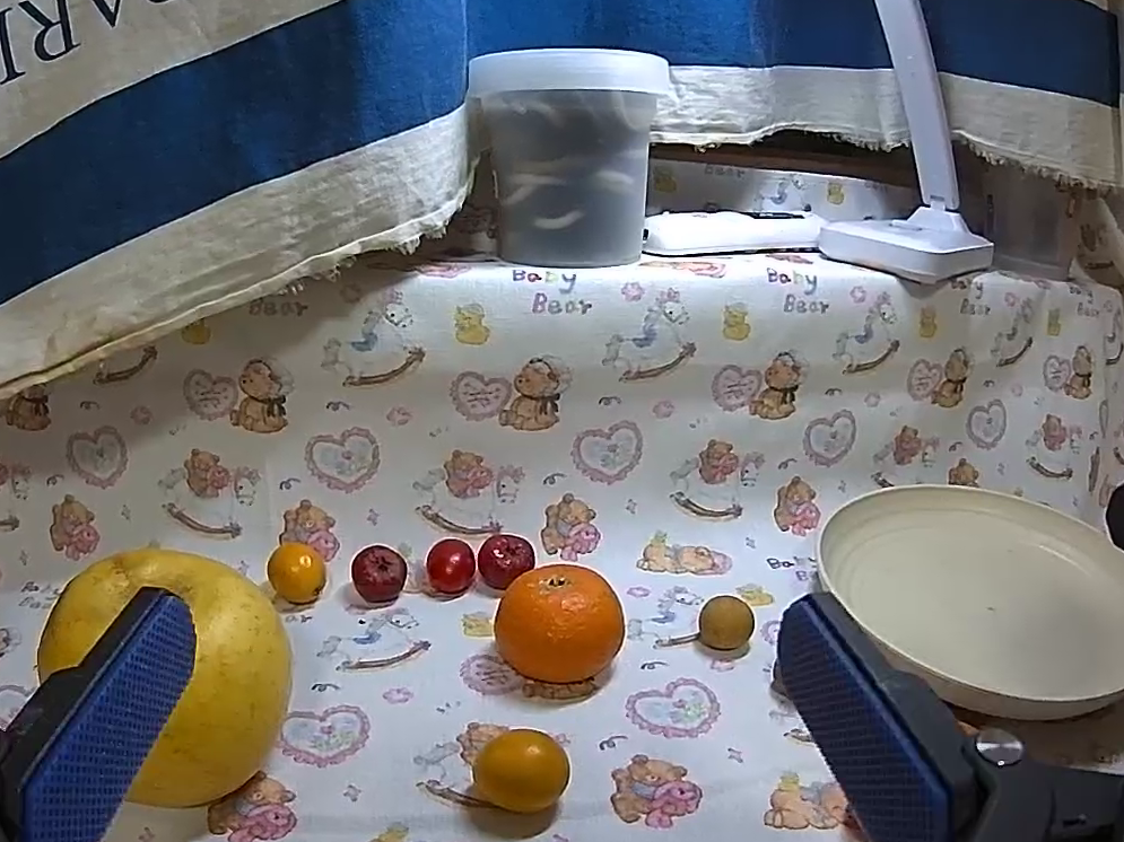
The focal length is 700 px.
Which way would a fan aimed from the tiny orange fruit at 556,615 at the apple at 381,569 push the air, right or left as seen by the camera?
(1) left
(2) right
(1)
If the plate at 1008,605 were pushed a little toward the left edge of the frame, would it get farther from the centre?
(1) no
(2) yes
(1)
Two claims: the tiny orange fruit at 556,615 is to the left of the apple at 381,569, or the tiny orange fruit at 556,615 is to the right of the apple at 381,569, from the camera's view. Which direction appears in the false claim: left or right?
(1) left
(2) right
(1)
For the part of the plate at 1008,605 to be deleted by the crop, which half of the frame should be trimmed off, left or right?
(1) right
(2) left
(1)
